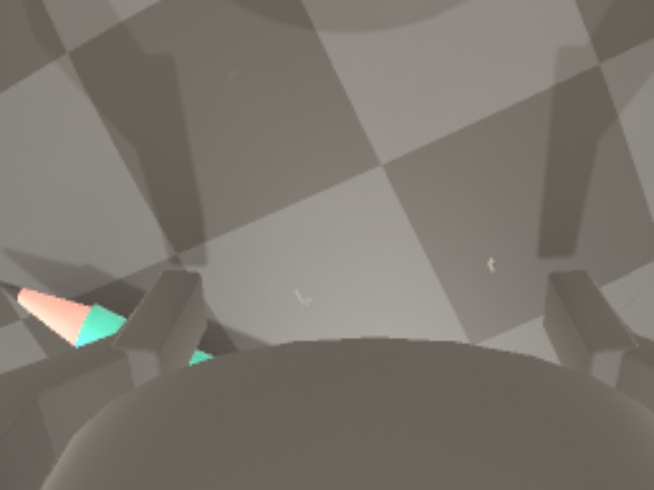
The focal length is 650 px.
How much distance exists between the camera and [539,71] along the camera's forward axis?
0.445ft

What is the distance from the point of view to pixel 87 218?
0.516ft

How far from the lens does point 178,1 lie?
0.438ft

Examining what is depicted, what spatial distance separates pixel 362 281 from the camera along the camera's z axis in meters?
0.160

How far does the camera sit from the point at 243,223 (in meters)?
0.155

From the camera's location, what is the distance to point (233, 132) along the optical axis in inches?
5.73

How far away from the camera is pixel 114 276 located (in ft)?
0.537

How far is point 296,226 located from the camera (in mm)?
154
